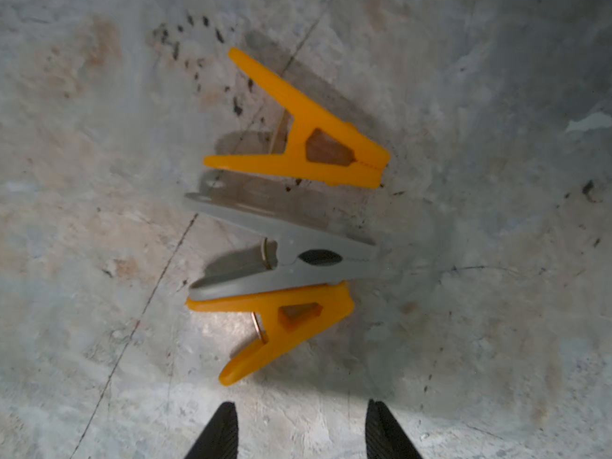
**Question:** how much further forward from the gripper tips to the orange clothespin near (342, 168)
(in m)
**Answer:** Around 0.022 metres

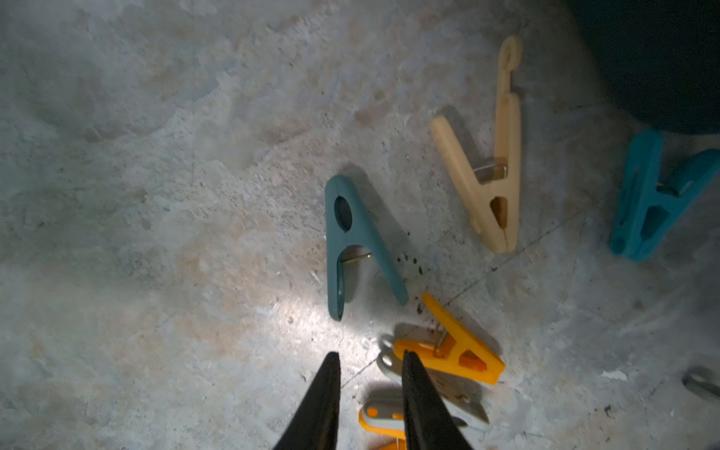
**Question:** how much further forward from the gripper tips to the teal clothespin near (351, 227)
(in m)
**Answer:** Around 0.034 metres

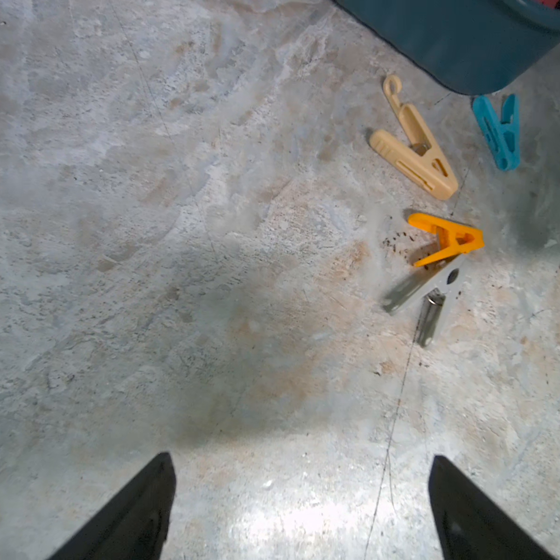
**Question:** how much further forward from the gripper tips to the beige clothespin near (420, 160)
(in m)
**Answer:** Around 0.131 metres

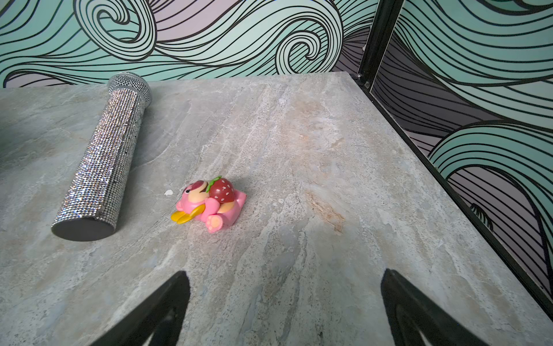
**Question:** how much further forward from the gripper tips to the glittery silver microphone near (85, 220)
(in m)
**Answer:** Around 0.064 metres

